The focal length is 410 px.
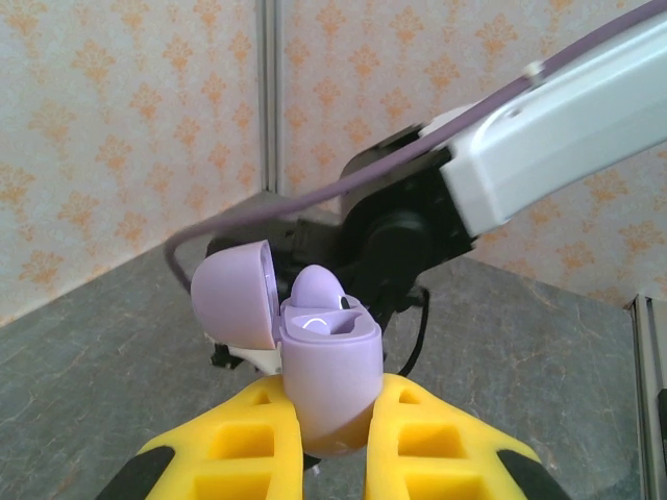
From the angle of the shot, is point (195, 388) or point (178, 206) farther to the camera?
point (178, 206)

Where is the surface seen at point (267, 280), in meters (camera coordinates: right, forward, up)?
(-0.012, 0.079, -0.006)

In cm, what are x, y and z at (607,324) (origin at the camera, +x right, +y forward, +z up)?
(40.3, 58.8, -10.6)

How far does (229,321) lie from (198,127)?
2.366 ft

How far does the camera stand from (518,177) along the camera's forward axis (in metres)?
0.203

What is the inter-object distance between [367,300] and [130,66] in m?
0.555

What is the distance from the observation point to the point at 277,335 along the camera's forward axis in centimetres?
8.0

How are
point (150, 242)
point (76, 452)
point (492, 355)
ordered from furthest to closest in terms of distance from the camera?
point (150, 242) > point (492, 355) > point (76, 452)

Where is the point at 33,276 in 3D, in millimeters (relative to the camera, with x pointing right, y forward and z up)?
(-405, 558, -35)

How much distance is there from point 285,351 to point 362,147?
29.73 inches

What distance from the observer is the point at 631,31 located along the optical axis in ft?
0.639

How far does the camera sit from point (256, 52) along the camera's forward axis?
78.7cm

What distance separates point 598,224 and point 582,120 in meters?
0.541

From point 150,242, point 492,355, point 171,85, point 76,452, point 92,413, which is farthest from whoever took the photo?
point 150,242

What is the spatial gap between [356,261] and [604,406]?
0.428 m

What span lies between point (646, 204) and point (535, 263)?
18.2cm

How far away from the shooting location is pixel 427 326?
56.0 centimetres

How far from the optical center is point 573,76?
7.60 inches

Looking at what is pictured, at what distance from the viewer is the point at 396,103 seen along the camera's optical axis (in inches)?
28.42

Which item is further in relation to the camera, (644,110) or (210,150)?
(210,150)

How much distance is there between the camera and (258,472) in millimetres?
57

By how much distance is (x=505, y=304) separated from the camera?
2.007 feet
